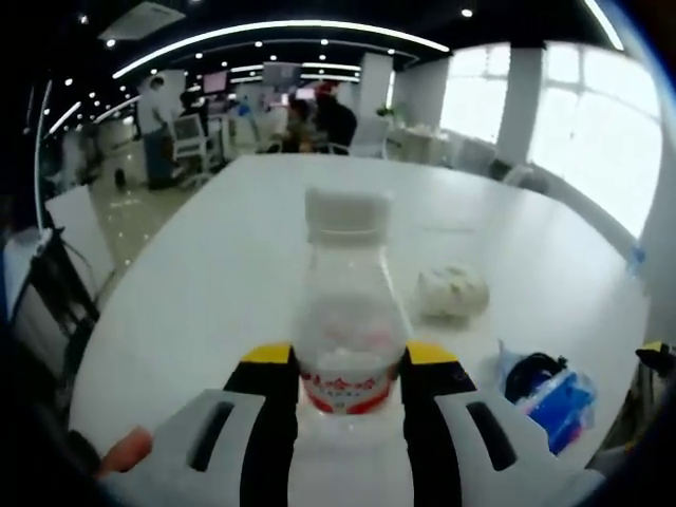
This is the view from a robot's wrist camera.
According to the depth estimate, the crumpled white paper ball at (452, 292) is 239 millimeters from the camera.
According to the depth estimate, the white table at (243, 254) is 336 millimeters from the camera.
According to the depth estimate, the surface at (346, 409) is 89 millimeters from the camera.
